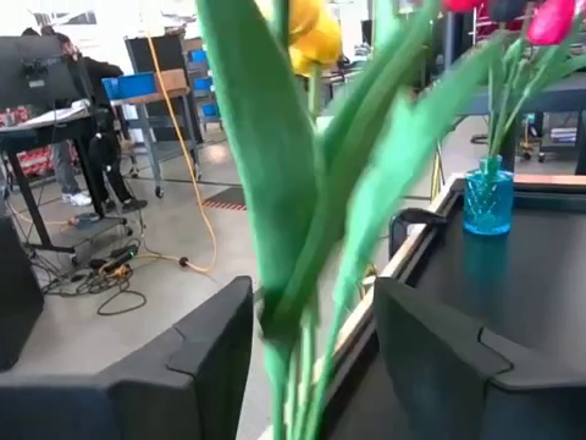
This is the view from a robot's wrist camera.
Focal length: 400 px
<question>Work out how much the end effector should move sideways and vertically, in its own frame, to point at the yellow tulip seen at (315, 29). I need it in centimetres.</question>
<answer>0.5 cm to the right and 7.6 cm up.</answer>
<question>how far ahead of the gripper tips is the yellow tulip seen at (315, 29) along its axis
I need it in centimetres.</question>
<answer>Approximately 9.5 cm.</answer>
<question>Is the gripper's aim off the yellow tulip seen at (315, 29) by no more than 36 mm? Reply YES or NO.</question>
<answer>NO.</answer>
